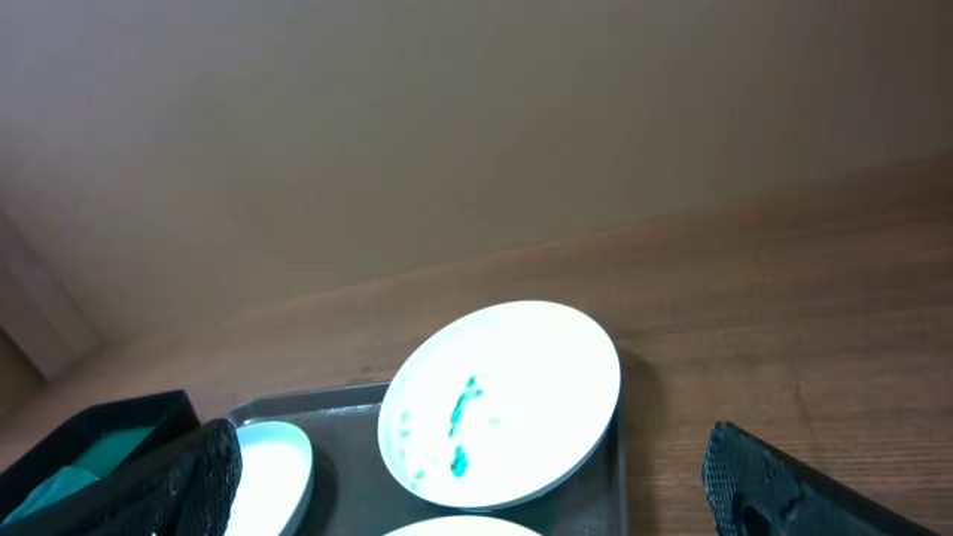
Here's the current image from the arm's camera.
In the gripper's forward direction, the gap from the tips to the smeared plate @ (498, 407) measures twenty-one centimetres.
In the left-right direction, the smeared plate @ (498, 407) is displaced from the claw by two centimetres right.
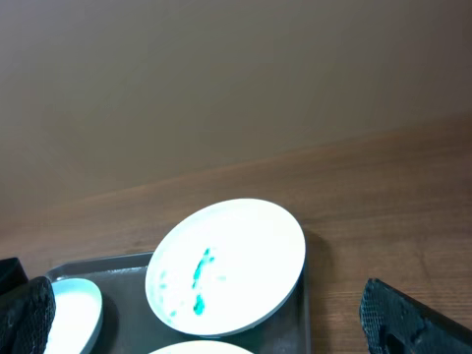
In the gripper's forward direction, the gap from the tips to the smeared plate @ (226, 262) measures twenty-two centimetres.
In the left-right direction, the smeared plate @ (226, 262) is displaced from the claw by two centimetres right.
